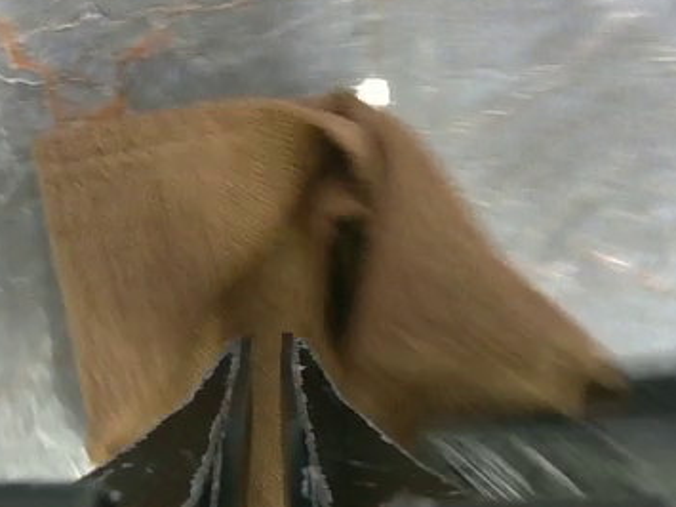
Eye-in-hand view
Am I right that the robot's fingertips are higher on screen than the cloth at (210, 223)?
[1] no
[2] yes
[1]
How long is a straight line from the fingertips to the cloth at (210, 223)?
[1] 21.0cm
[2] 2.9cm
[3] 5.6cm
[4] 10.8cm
[2]
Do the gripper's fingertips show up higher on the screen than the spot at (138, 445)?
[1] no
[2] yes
[2]
